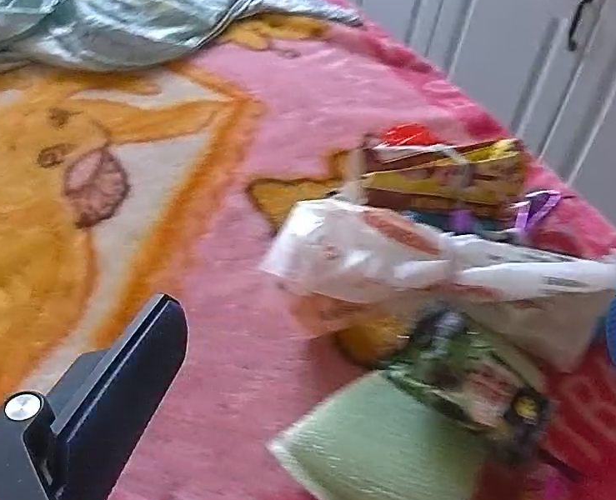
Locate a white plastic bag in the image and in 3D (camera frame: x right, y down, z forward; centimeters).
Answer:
(433, 274), at (6.0, 1.3, 24.4)

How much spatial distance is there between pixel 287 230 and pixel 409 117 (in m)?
0.26

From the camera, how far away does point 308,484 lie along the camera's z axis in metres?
0.20

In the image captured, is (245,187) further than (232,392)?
Yes

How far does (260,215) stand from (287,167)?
59 millimetres

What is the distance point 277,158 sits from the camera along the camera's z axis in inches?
15.22

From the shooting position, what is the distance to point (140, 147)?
14.56 inches

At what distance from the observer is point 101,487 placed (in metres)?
0.08

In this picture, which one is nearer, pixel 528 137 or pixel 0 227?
pixel 0 227

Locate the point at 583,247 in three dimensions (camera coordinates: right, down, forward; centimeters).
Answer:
(21.2, 0.4, 36.0)

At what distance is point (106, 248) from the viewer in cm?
29.7

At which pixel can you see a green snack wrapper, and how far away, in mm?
(474, 382), 214 mm

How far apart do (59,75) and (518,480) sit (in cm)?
47.5

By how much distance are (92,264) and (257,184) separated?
13.3 centimetres

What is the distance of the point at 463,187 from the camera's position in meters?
0.29

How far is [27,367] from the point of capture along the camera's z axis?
0.760 feet

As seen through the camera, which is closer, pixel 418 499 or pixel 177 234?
pixel 418 499

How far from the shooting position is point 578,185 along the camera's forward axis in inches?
36.42

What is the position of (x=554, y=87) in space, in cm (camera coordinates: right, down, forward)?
(48.9, -31.5, 89.9)
